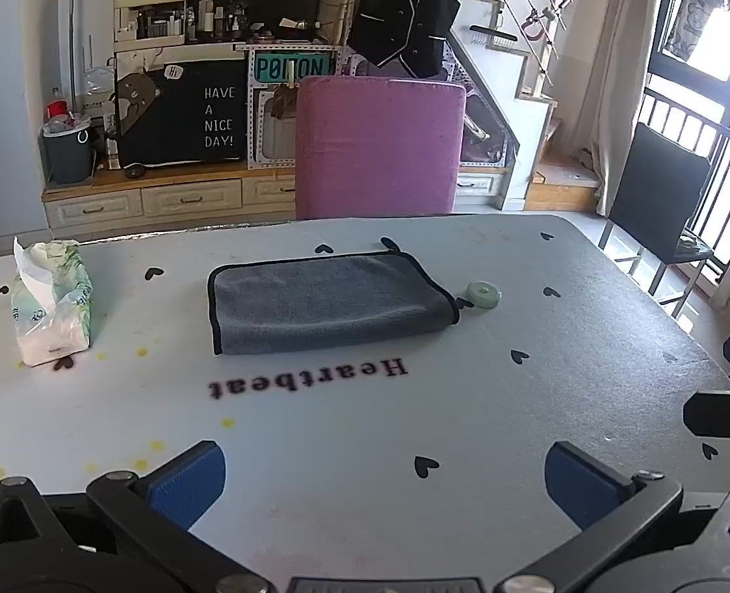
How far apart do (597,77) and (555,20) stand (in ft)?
2.920

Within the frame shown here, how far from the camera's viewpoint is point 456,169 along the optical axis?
2.278 m

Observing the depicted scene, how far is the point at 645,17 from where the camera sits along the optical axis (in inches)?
90.89

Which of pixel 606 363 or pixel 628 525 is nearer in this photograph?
pixel 628 525

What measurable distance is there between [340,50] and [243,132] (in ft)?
1.960

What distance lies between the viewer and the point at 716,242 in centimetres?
232.9

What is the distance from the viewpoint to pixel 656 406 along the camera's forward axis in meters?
0.538

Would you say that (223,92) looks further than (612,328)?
Yes

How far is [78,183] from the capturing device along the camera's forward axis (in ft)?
6.690

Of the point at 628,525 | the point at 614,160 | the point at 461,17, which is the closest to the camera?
the point at 628,525

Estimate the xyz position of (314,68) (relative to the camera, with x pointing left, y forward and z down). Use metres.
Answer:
(0.234, 2.014, -1.031)

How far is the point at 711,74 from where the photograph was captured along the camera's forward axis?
6.918 feet

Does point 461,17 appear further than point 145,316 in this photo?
Yes

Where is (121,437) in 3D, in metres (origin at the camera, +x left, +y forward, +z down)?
(0.247, 0.431, 0.138)

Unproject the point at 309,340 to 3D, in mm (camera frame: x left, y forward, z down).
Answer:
(65, 562, 51)

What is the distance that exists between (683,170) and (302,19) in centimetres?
193.9

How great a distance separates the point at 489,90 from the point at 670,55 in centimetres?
134.0

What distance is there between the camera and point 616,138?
276.4 centimetres

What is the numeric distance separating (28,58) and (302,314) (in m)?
2.094

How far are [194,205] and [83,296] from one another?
1.849 m

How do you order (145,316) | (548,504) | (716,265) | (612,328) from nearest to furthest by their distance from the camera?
(548,504) → (145,316) → (612,328) → (716,265)

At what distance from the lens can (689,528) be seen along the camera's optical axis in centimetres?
7.4

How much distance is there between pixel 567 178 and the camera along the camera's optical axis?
2848 mm
